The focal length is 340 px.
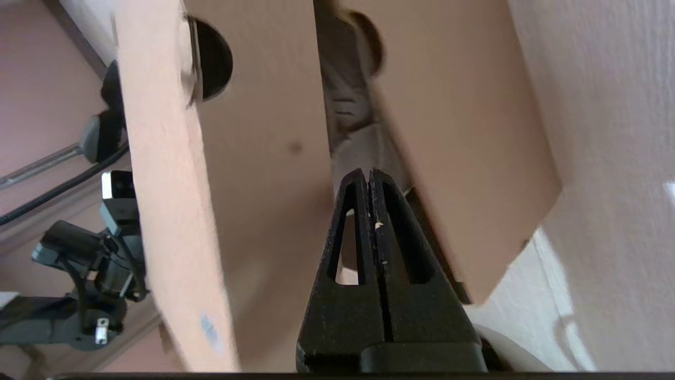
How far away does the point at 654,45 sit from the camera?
0.530 ft

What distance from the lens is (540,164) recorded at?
0.730 ft

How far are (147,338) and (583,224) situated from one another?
3.810 ft

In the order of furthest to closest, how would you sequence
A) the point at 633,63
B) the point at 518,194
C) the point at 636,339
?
the point at 636,339 > the point at 518,194 > the point at 633,63

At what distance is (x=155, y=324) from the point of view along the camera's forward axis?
1.044 meters

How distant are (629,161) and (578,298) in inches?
5.59

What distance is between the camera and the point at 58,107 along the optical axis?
942mm

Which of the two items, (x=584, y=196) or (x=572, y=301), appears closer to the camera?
(x=584, y=196)

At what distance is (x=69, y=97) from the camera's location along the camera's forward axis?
95.1 cm

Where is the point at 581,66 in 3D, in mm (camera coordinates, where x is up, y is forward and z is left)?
(70, 188, -136)

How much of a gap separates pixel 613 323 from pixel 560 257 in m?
0.070

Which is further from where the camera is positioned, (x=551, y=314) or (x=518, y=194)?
(x=551, y=314)

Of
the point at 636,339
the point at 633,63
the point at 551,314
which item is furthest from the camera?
the point at 551,314

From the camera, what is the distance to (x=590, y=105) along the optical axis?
7.72 inches

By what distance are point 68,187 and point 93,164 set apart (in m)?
0.088

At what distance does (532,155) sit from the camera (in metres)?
0.217

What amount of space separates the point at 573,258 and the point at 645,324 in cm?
6.7

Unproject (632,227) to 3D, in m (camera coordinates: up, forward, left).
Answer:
(-0.023, 0.219, -0.192)

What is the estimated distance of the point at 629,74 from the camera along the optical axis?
0.573 feet

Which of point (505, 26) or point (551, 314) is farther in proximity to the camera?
point (551, 314)

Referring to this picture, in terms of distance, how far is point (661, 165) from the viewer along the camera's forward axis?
0.188m

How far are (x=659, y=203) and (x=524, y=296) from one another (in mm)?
162

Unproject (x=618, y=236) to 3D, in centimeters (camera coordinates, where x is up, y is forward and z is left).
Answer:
(-3.0, 22.9, -19.1)
